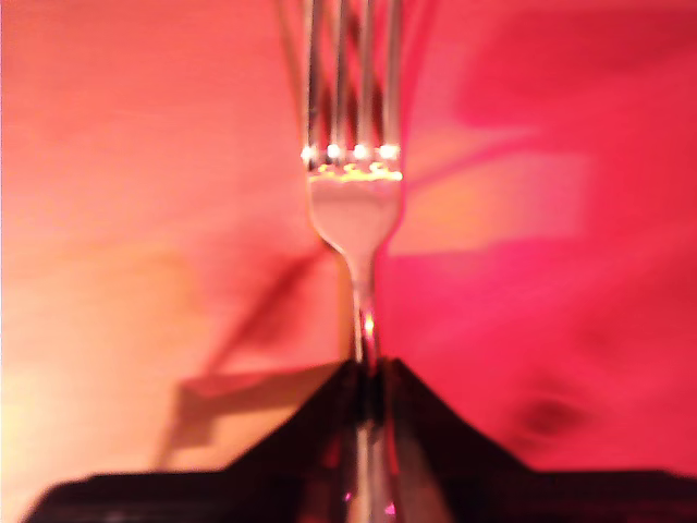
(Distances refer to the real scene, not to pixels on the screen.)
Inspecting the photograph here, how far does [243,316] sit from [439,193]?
0.067 meters

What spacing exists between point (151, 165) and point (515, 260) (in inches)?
4.26

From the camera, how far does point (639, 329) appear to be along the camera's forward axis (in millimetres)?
155

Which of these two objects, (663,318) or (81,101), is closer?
(81,101)

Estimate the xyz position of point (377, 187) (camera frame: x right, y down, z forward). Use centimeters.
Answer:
(0.5, -2.3, 13.5)

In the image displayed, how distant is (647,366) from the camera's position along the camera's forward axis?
6.12 inches

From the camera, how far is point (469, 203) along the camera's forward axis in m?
0.147

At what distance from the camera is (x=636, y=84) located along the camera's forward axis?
15.2 centimetres

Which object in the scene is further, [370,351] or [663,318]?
[663,318]

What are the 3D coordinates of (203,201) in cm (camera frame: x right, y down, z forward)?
(-4.4, -2.0, 13.8)

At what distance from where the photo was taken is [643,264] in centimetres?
15.4

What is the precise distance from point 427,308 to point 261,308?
0.159 feet

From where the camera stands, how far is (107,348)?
0.136 metres

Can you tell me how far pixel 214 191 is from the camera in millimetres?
138

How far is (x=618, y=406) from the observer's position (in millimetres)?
154

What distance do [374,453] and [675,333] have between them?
10.3cm

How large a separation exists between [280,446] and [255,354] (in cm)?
5.6

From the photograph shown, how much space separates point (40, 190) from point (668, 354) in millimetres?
190

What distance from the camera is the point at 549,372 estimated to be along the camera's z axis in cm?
15.1

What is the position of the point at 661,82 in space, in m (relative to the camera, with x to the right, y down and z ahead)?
(0.093, -0.059, 0.153)
